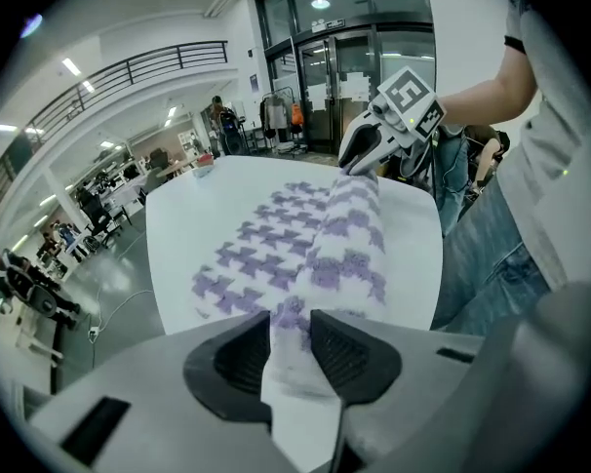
- distance camera the spot at (x=423, y=292)
Round it.
- 15cm
- i need the depth for the spot at (x=321, y=212)
Round it.
- 28cm
- Estimate the camera's range to the spot at (x=300, y=332). Round it.
- 10cm
- Please estimate how far the spot at (x=164, y=234) lies from the spot at (x=200, y=241). Round it.
- 15cm
